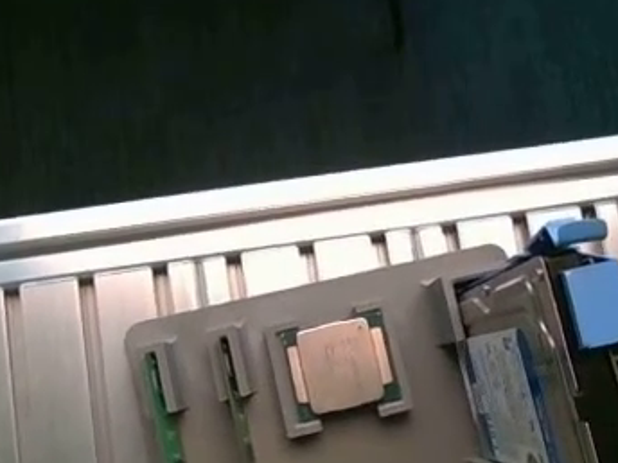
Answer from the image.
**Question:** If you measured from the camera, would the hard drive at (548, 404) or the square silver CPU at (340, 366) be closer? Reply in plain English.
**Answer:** In the depth comparison of the hard drive at (548, 404) and the square silver CPU at (340, 366), the closer one is the hard drive.

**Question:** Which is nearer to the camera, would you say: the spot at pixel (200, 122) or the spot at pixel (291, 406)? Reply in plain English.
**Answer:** Of the spot at pixel (200, 122) and the spot at pixel (291, 406), the lower depth value goes to the spot at pixel (291, 406).

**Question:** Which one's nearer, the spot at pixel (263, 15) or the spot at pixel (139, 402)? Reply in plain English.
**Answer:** From the camera's viewpoint, the closer of the spot at pixel (263, 15) and the spot at pixel (139, 402) is the spot at pixel (139, 402).

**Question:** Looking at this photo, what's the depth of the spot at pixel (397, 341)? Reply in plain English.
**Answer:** Measured from the camera, the spot at pixel (397, 341) is 371 mm away.

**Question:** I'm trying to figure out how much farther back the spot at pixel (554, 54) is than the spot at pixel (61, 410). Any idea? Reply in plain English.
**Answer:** In this image, the spot at pixel (554, 54) is behind the spot at pixel (61, 410) by roughly 977 mm.

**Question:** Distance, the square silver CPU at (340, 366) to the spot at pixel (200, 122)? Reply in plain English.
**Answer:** The vector from the square silver CPU at (340, 366) to the spot at pixel (200, 122) has a length of 998 mm.

